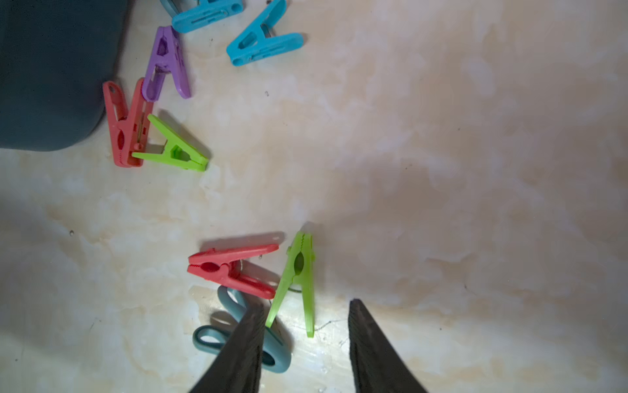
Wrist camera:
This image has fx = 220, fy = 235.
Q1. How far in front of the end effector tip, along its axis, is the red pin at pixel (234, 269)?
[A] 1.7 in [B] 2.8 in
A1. A

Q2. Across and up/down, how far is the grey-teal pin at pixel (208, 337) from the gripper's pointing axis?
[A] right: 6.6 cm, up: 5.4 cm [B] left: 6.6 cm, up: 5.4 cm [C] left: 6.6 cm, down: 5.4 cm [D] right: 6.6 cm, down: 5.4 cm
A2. C

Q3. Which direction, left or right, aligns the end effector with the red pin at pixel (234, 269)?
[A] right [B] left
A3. B

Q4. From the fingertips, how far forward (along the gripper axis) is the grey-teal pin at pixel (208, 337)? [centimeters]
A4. 2.5 cm

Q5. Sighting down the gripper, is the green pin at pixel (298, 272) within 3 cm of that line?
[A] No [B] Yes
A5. B

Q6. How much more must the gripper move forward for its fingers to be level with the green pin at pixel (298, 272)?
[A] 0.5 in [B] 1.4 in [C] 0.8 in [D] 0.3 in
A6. B

